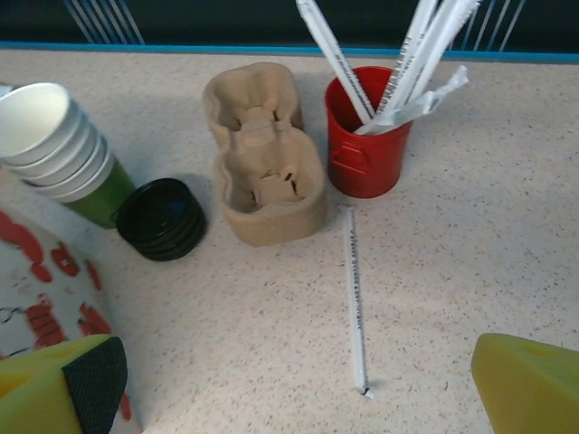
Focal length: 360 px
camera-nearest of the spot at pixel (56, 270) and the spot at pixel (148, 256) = spot at pixel (56, 270)
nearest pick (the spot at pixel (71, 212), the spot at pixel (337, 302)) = spot at pixel (337, 302)
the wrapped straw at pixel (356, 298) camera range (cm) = 37
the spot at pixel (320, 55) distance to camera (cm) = 57
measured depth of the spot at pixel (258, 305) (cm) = 38
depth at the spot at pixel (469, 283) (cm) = 37
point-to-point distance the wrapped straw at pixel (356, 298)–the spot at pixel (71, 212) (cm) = 39
